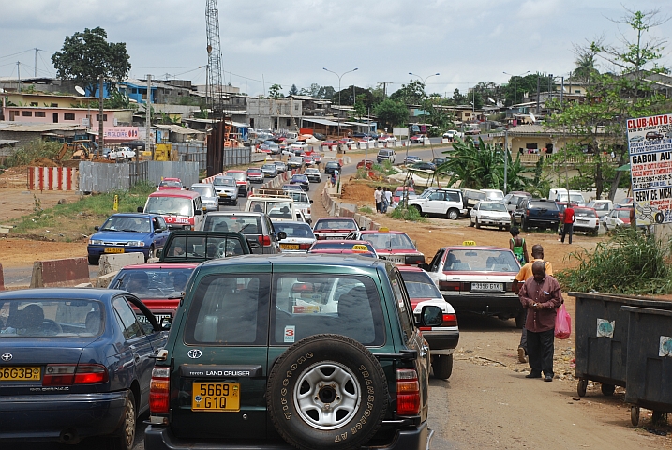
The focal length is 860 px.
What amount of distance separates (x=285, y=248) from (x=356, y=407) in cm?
1955

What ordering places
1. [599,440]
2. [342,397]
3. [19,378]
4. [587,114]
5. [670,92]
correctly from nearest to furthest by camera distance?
[342,397]
[19,378]
[599,440]
[587,114]
[670,92]

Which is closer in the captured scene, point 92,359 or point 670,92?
point 92,359

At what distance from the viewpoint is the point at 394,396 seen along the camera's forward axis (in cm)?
516

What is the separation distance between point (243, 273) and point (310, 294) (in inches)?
17.6

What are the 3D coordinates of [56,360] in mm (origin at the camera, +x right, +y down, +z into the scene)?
(-2245, 1089, 6918)

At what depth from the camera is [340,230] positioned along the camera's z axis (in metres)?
28.9

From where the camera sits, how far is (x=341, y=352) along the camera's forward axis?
4934 millimetres

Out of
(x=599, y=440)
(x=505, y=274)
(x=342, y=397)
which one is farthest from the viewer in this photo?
(x=505, y=274)

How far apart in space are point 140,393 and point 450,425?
3.20 metres

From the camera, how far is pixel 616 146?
52031 mm

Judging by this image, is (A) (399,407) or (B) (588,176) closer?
(A) (399,407)

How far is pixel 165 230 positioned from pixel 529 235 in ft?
71.2

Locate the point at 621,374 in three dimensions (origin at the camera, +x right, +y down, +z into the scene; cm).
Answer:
(324, 170, 977)

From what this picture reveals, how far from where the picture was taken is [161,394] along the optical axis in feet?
17.1

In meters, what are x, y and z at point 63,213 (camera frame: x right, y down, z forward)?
(-12.42, -0.53, 39.19)

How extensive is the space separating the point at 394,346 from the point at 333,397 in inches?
20.1

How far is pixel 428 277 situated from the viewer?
1342cm

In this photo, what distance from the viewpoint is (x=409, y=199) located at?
53.4m

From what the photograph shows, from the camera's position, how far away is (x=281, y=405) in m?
4.95

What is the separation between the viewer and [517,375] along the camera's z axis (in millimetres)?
12336

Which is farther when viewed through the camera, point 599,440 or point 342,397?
point 599,440

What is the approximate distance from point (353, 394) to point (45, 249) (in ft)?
85.7
